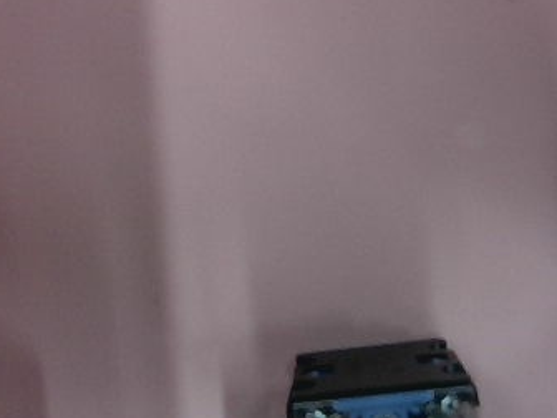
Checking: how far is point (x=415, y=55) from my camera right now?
I'd estimate 6.1 inches.
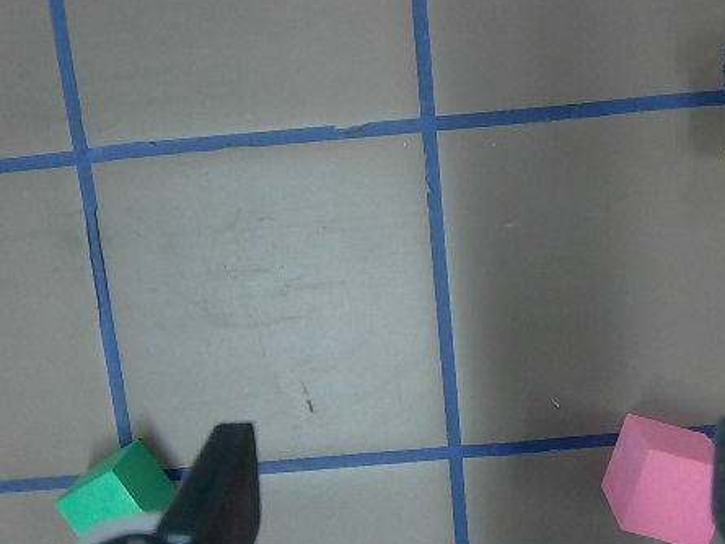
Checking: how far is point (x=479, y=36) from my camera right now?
I'd estimate 19.4 inches.
